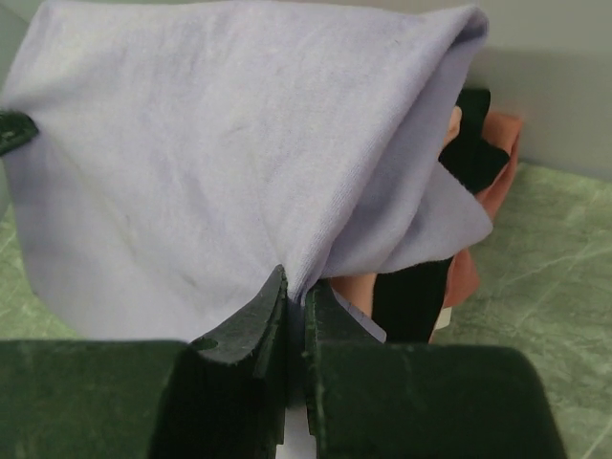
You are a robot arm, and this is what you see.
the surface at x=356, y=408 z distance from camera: 3.0 centimetres
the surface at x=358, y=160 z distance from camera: 11.8 centimetres
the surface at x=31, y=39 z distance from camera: 23.4 centimetres
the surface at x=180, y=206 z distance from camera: 17.8 centimetres
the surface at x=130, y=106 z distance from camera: 20.2 centimetres
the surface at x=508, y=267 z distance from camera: 28.7 centimetres
